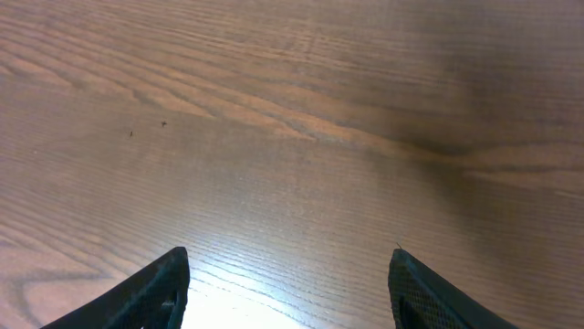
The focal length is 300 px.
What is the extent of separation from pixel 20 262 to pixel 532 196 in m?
0.503

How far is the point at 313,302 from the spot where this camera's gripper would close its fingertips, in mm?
194

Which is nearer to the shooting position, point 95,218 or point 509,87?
point 509,87

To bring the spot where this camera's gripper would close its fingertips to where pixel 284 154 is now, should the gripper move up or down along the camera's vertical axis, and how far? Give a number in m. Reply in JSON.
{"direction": "up", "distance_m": 0.043}

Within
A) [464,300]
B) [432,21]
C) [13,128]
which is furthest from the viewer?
[13,128]

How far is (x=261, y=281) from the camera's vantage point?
274mm

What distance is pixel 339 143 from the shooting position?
0.289 meters

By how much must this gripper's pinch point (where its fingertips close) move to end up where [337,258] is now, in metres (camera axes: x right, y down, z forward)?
(0.044, 0.052, 0.175)

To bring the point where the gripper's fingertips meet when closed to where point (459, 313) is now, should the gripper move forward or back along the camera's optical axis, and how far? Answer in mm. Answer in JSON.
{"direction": "back", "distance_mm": 36}

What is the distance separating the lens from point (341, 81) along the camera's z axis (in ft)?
0.987

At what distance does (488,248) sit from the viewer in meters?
0.256

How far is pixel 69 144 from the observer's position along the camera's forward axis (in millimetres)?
325

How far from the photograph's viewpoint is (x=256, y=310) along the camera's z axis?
270mm

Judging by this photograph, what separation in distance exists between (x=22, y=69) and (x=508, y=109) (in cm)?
53.5

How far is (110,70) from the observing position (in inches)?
13.23

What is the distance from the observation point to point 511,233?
0.841 feet

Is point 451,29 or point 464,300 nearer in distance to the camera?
point 464,300

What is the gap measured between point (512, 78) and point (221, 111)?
0.288 metres

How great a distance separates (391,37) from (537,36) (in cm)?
13.6

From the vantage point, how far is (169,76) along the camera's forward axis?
326 mm

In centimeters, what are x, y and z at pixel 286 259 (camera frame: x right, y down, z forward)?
(-0.3, 8.9, 27.5)

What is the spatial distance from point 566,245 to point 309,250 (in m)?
0.218

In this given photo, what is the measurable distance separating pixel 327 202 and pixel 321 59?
14.7 cm

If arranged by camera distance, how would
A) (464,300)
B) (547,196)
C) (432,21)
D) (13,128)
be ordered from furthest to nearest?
1. (13,128)
2. (432,21)
3. (547,196)
4. (464,300)

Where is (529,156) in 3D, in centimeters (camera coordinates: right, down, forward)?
(21.8, -0.6, 26.6)

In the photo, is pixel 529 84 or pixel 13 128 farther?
pixel 13 128

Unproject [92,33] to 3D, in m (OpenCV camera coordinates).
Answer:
(-0.234, -0.154, 0.349)
